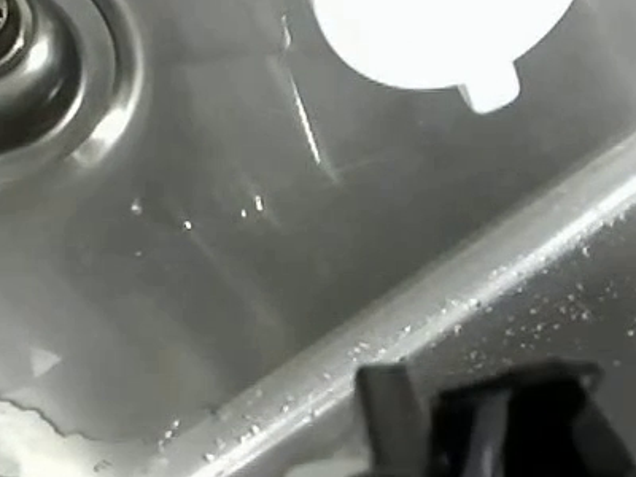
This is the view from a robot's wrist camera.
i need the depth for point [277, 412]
approximately 59.6 centimetres

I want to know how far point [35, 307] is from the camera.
approximately 53.2 centimetres

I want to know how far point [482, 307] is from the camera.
approximately 56.5 centimetres

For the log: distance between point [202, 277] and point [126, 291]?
approximately 3.6 centimetres

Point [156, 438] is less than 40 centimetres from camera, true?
no

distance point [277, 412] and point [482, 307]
approximately 11.9 centimetres

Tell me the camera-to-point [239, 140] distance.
approximately 49.7 centimetres

